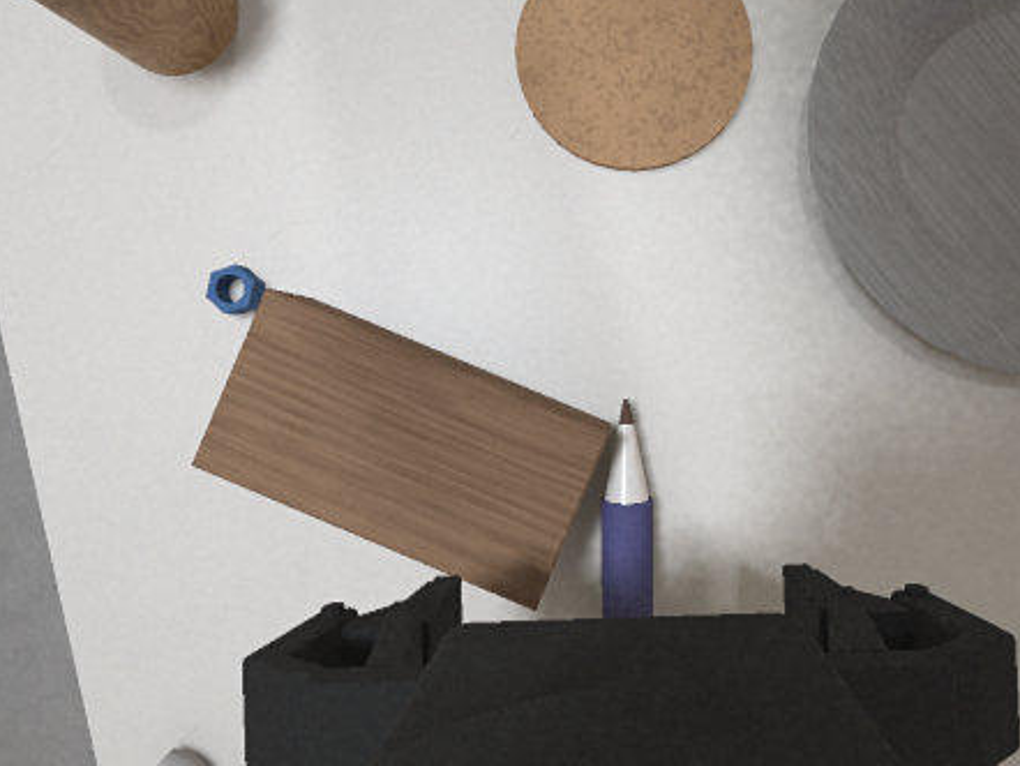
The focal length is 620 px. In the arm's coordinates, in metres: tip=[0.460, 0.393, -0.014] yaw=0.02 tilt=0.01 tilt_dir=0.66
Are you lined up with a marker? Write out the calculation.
Marker: at (626, 529)
Spot straight below the gripper: (617, 536)
Offset right in the image ≈ 0.003 m
Offset up in the image ≈ 0.003 m
Image right, in the arm's axes = (cos(yaw), sin(yaw)) = (cos(0.02), sin(0.02)) = (1.000, 0.020)
Image up, in the arm's axes = (-sin(yaw), cos(yaw)) = (-0.020, 1.000)
Move = offset right × image right + offset up × image up = 0.003 × (1.000, 0.020) + 0.003 × (-0.020, 1.000) = (0.003, 0.003) m
New position = tip + move = (0.460, 0.393) + (0.003, 0.003) = (0.463, 0.396) m
Distance to move = √(0.003² + 0.003²) = 0.004 m
Lined up (within 0.02 m)? 0.004 < 0.02, so yes
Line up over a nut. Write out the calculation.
Nut: at (225, 282)
Spot straight below the gripper: (617, 536)
Offset right in the image ≈ -0.141 m
Offset up in the image ≈ 0.095 m
Image right, in the arm's axes = (cos(yaw), sin(yaw)) = (cos(0.02), sin(0.02)) = (1.000, 0.020)
Image up, in the arm's axes = (-sin(yaw), cos(yaw)) = (-0.020, 1.000)
Move = offset right × image right + offset up × image up = -0.141 × (1.000, 0.020) + 0.095 × (-0.020, 1.000) = (-0.143, 0.092) m
New position = tip + move = (0.460, 0.393) + (-0.143, 0.092) = (0.317, 0.485) m
Distance to move = √((-0.143)² + 0.092²) = 0.170 m
Lined up to begin with (within 0.02 m)? 0.170 ≥ 0.02, so no
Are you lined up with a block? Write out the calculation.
Block: at (402, 446)
Spot straight below the gripper: (617, 536)
Offset right in the image ≈ -0.068 m
Offset up in the image ≈ 0.035 m
Image right, in the arm's axes = (cos(yaw), sin(yaw)) = (cos(0.02), sin(0.02)) = (1.000, 0.020)
Image up, in the arm's axes = (-sin(yaw), cos(yaw)) = (-0.020, 1.000)
Move = offset right × image right + offset up × image up = -0.068 × (1.000, 0.020) + 0.035 × (-0.020, 1.000) = (-0.069, 0.034) m
New position = tip + move = (0.460, 0.393) + (-0.069, 0.034) = (0.391, 0.427) m
Distance to move = √((-0.069)² + 0.034²) = 0.077 m
Lined up (within 0.02 m)? 0.077 ≥ 0.02, so no
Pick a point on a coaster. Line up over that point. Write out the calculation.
Coaster: at (633, 51)
Spot straight below the gripper: (617, 536)
Offset right in the image ≈ 0.012 m
Offset up in the image ≈ 0.175 m
Image right, in the arm's axes = (cos(yaw), sin(yaw)) = (cos(0.02), sin(0.02)) = (1.000, 0.020)
Image up, in the arm's axes = (-sin(yaw), cos(yaw)) = (-0.020, 1.000)
Move = offset right × image right + offset up × image up = 0.012 × (1.000, 0.020) + 0.175 × (-0.020, 1.000) = (0.009, 0.175) m
New position = tip + move = (0.460, 0.393) + (0.009, 0.175) = (0.469, 0.568) m
Distance to move = √(0.009² + 0.175²) = 0.175 m
Lined up to begin with (within 0.02 m)? 0.175 ≥ 0.02, so no
